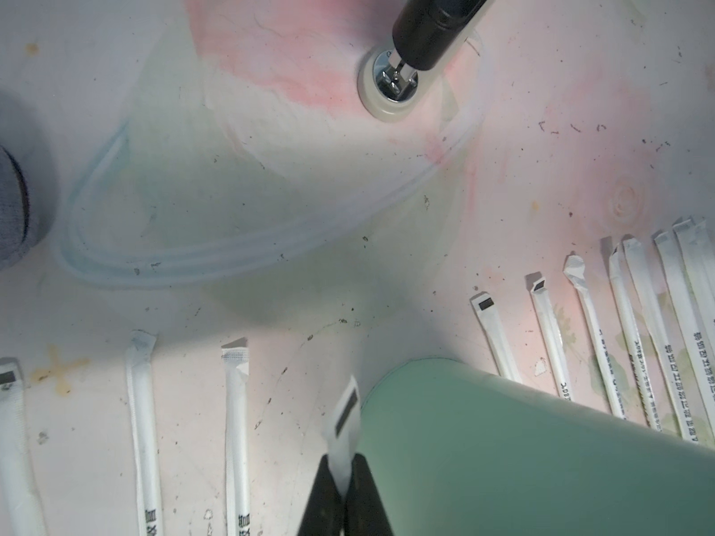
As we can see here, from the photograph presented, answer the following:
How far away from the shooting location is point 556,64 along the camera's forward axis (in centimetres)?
21.9

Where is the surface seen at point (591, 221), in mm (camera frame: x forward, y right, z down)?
(224, 164, -29)

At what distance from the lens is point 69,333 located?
0.418 ft

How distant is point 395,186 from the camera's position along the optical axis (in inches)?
7.06

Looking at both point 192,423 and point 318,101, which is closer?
point 192,423

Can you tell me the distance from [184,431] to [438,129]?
20.9 cm

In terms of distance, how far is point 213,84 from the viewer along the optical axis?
0.15 meters

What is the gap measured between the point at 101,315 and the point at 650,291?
355mm

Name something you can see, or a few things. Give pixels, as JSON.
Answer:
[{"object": "straw", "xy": [346, 411]}]

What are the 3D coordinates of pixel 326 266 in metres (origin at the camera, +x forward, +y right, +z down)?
(0.165, -0.018, 0.000)

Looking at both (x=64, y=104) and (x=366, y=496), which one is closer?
(x=366, y=496)

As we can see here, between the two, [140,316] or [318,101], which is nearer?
[140,316]

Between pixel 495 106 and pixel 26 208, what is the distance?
0.825 ft

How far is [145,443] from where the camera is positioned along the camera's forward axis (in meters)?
0.13

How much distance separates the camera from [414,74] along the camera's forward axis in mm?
174

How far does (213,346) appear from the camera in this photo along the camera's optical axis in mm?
146

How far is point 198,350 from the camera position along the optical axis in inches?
5.64
